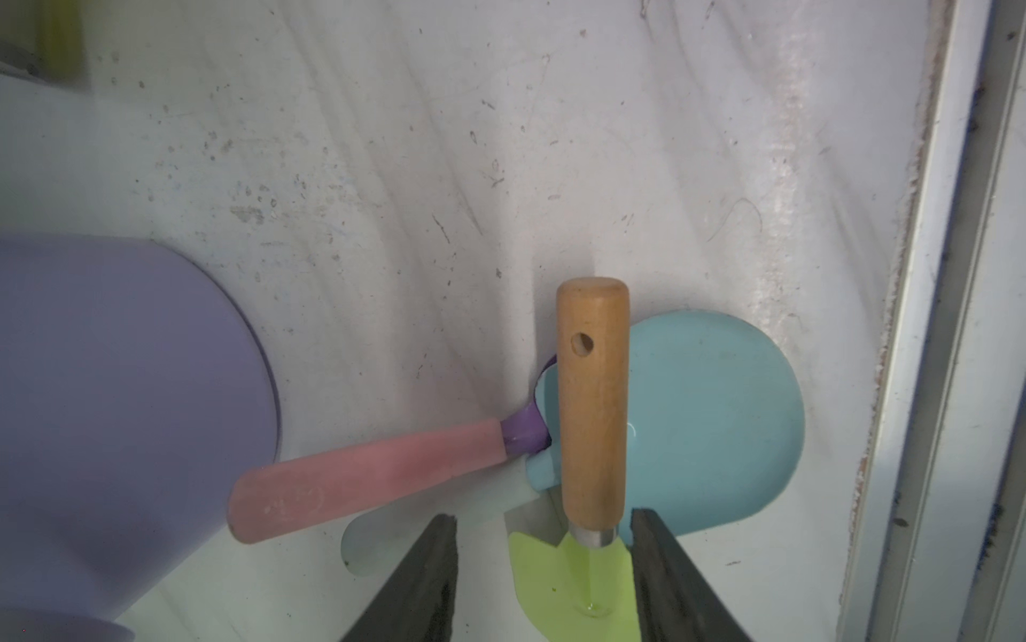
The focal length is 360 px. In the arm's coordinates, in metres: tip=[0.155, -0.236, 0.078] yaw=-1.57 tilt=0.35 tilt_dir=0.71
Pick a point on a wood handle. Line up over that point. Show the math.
Wood handle: pixel (592, 399)
Where the gripper would land: (558, 438)
Gap right in the picture ≈ 0.014 m
Gap up in the picture ≈ 0.026 m
Picture right, in the arm's axes = (cos(yaw), sin(yaw)) = (cos(-1.57), sin(-1.57)) = (0.001, -1.000)
Picture up, in the arm's axes = (-sin(yaw), cos(yaw)) = (1.000, 0.001)
Move = gap right × picture right + gap up × picture up = 0.014 × (0.001, -1.000) + 0.026 × (1.000, 0.001) = (0.026, -0.014) m
Goal = tip + move = (0.155, -0.236) + (0.026, -0.014) = (0.181, -0.250) m
Length of the move = √(0.026² + (-0.014)²) = 0.030 m
Lined up before moving (within 0.02 m)? 0.030 ≥ 0.02, so no
